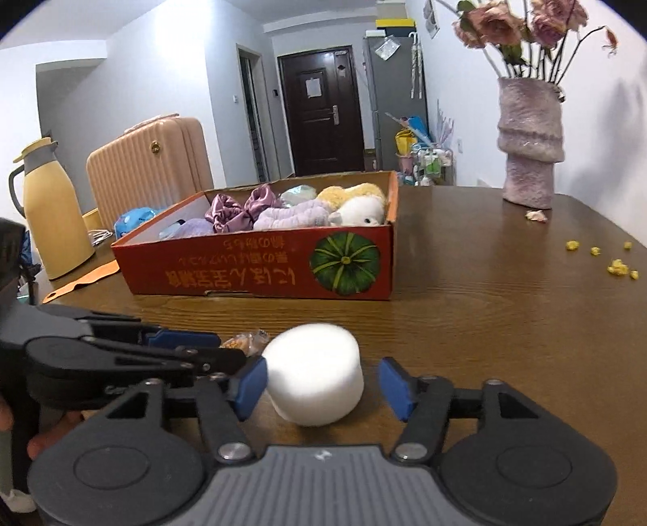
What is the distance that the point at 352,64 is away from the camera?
3513 mm

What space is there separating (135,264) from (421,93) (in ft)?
9.706

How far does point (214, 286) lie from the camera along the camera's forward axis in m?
0.288

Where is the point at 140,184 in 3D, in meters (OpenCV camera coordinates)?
(-0.404, -0.235, 0.538)

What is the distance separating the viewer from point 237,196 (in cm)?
46.5

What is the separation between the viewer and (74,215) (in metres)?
0.464

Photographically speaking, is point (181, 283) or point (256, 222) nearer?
point (181, 283)

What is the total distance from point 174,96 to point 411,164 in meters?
2.340

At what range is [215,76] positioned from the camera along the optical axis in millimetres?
2217

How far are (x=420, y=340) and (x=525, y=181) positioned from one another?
42.0 centimetres

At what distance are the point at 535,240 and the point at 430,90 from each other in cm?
250.1

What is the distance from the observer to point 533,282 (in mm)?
248

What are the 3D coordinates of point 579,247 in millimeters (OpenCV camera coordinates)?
(344, -61, 296)

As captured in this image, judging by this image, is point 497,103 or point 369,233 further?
point 497,103

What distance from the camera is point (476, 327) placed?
8.28 inches

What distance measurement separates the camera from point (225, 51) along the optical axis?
7.554 feet

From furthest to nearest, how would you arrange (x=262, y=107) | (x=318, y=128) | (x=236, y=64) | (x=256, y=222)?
1. (x=318, y=128)
2. (x=262, y=107)
3. (x=236, y=64)
4. (x=256, y=222)

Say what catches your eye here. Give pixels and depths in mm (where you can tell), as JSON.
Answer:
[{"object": "yellow flask", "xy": [52, 219]}, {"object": "suitcase", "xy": [149, 166], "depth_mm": 514}, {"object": "scattered yellow crumbs", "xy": [618, 267]}, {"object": "vase", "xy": [529, 142], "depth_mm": 367}, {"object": "orange strip", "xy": [84, 279], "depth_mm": 402}, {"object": "white foam puck", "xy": [313, 376], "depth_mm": 136}]
